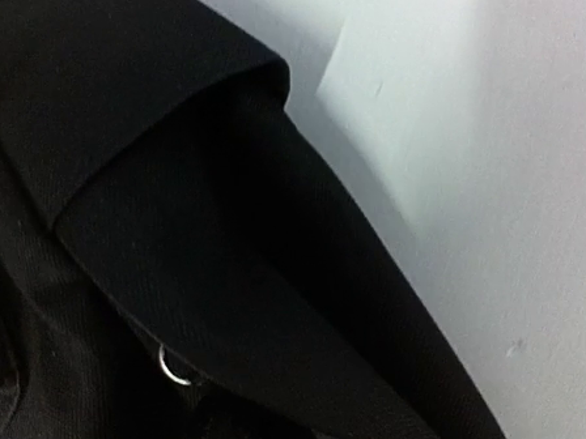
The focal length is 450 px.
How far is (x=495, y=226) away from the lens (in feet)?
0.338

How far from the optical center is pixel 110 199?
0.088 m

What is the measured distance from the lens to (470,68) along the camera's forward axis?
0.347ft

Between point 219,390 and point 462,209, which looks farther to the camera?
point 462,209

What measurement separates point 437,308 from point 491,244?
0.021 metres

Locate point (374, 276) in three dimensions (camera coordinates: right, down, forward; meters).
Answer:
(0.018, 0.013, 0.101)

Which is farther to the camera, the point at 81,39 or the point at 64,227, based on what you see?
the point at 81,39

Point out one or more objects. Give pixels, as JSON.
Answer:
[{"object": "small metal ring", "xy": [170, 366]}]

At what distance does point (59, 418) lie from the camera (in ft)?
0.286

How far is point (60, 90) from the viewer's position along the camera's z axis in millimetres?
99

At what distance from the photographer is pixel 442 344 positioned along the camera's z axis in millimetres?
99

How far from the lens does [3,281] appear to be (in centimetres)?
9.8

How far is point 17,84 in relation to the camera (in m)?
0.101

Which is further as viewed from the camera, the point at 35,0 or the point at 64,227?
the point at 35,0

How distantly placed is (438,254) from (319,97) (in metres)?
0.057

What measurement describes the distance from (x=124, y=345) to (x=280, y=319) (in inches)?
1.34

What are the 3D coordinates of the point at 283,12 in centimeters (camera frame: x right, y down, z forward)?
(-0.3, -6.8, 13.7)

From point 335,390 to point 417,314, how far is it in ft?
0.095
